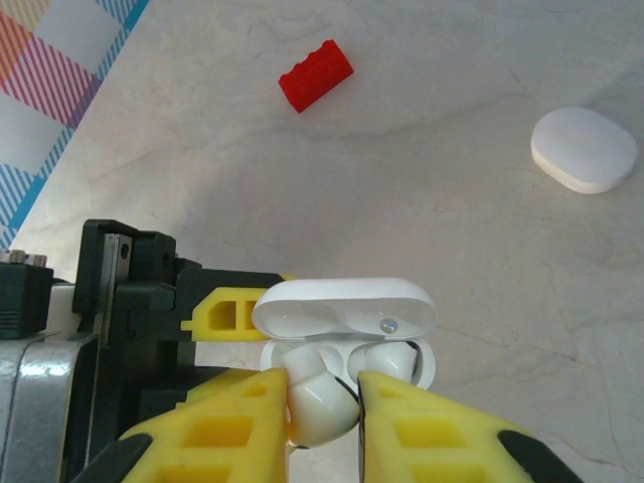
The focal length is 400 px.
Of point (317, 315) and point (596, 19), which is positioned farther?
point (596, 19)

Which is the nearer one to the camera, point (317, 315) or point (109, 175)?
point (317, 315)

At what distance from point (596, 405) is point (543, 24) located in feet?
0.873

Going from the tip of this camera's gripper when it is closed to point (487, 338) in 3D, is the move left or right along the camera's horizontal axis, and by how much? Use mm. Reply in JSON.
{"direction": "right", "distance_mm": 109}

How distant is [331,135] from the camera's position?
0.352 metres

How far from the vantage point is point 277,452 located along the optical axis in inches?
2.64

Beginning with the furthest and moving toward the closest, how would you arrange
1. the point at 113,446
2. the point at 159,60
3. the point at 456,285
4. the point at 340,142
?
the point at 159,60 > the point at 340,142 > the point at 456,285 > the point at 113,446

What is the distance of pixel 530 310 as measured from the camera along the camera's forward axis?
0.249 meters

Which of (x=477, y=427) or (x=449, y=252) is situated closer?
(x=477, y=427)

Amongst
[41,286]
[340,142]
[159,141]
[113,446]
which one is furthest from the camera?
[159,141]

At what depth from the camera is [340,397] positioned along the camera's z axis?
89 millimetres

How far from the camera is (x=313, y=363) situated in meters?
0.094

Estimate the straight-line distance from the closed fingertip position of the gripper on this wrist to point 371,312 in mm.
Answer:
39

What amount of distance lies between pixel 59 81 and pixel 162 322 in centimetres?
58.9

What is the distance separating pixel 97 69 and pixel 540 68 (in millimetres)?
597

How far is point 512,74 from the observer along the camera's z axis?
29.5 cm

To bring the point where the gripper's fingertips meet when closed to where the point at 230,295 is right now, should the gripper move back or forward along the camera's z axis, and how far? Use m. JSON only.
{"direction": "forward", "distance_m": 0.048}

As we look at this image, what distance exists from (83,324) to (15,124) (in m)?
0.557

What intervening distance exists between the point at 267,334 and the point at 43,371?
2.63 inches

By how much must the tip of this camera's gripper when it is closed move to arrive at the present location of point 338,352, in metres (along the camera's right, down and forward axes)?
(0.006, 0.003, 0.043)

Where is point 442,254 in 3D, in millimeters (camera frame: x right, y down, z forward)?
(89, 8, 282)

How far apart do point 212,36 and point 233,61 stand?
0.200 feet

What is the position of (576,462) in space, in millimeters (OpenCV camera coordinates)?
(145, 123, 220)

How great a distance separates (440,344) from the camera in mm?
267

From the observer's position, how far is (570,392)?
22.9 cm

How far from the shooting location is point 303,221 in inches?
13.43

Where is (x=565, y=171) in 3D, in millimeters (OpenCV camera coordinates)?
(151, -44, 240)
